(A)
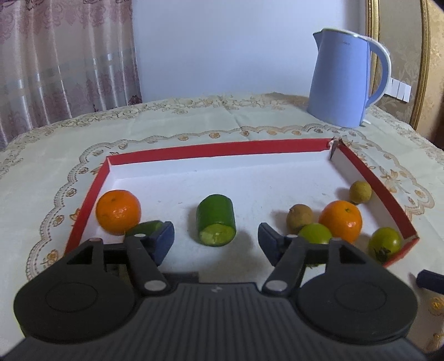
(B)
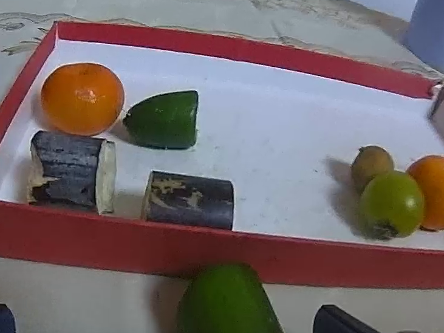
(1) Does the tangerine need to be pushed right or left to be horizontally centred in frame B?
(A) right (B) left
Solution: A
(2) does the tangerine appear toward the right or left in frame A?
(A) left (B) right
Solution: A
